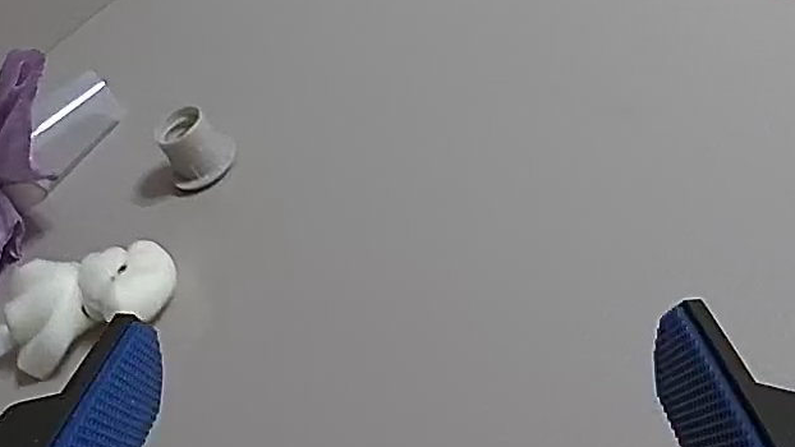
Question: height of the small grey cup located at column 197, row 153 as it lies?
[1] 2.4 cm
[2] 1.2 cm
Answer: 1

